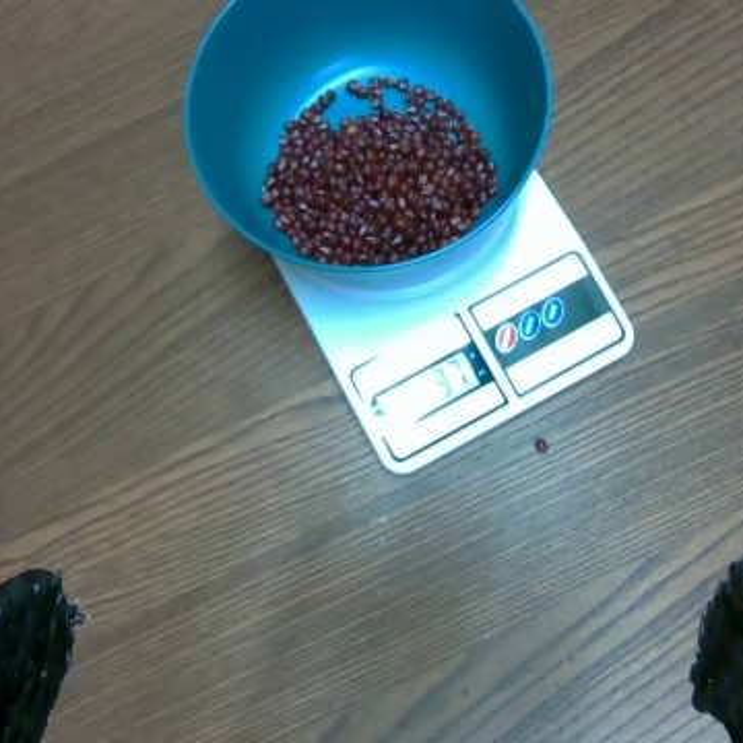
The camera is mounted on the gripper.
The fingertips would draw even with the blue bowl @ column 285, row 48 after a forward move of 32.1 cm.
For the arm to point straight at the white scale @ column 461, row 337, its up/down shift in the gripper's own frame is 6.9 cm down.
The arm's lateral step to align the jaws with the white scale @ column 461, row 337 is 3.4 cm to the right.
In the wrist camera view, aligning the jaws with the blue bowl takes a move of 5.9 cm to the left and 7.1 cm up.
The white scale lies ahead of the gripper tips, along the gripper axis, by 26.2 cm.
